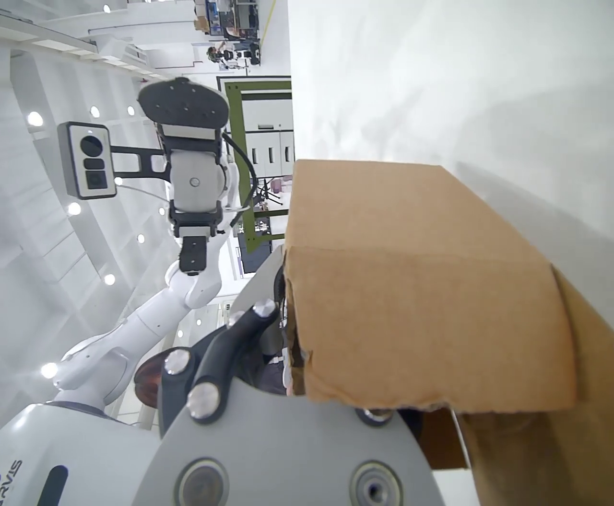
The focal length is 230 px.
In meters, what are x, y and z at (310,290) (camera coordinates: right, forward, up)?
(0.003, 0.057, -0.012)

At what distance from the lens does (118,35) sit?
14.615 feet

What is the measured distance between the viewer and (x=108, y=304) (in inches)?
184.11

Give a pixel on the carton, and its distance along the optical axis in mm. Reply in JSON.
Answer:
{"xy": [422, 326], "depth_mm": 54}

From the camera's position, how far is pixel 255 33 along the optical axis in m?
4.214

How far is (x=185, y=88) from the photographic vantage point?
0.137 meters

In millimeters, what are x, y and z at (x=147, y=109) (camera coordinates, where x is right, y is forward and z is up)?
(-98, 146, 88)

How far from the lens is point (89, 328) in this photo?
4.198 m

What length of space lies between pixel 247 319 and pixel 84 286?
5850mm

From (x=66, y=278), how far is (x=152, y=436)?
17.222 ft

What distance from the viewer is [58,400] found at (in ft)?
1.206

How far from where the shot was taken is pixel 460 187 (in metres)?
0.099

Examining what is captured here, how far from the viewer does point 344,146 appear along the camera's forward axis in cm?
28.7

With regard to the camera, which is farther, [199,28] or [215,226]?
[199,28]

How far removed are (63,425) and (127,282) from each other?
20.229 feet

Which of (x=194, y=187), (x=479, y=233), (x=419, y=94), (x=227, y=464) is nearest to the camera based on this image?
(x=227, y=464)

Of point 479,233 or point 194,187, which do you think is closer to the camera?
point 479,233

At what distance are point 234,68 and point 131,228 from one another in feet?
14.904
